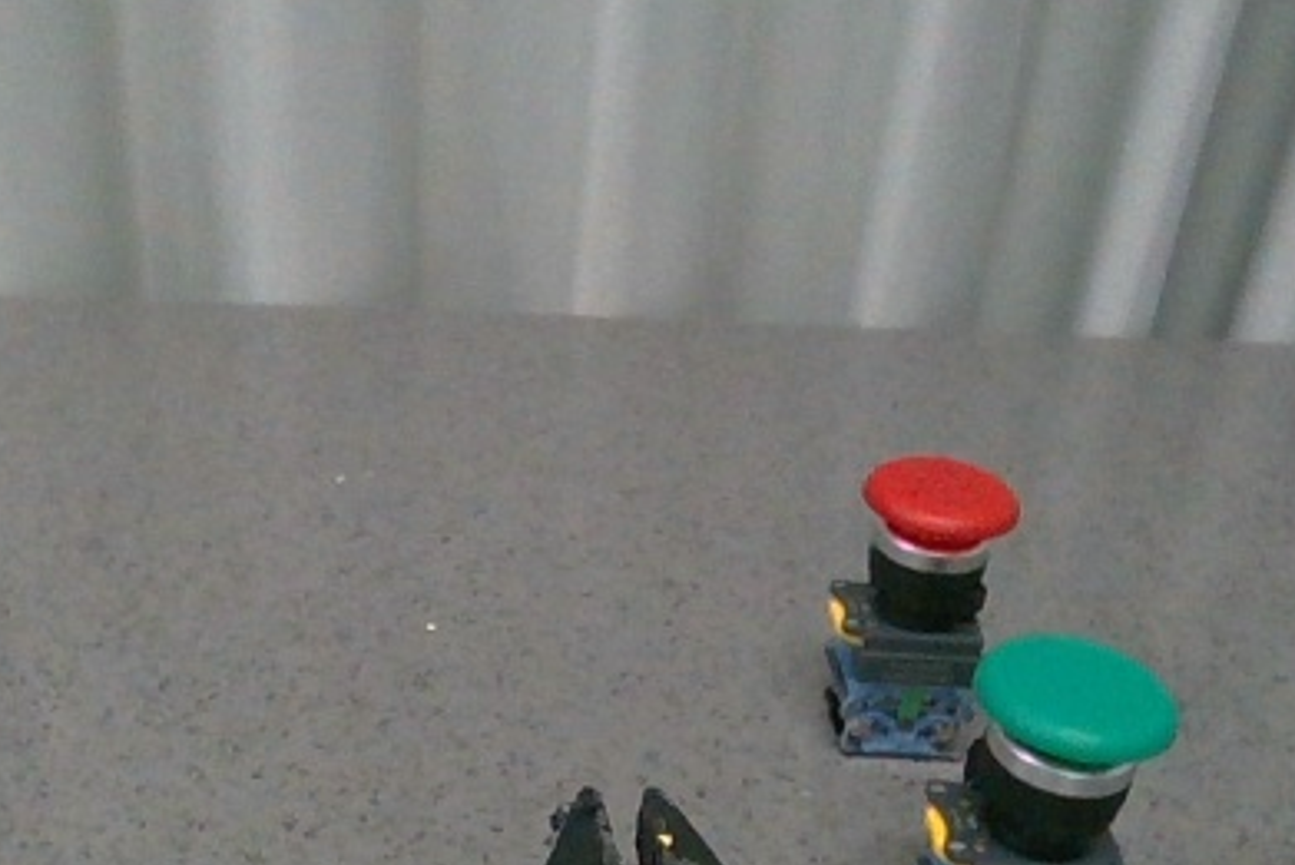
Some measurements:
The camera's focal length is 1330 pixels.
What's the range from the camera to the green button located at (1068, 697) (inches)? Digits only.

9.9

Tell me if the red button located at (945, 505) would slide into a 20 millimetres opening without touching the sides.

nope

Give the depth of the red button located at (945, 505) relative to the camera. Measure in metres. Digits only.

0.329

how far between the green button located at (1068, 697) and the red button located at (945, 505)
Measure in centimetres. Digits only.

8.6

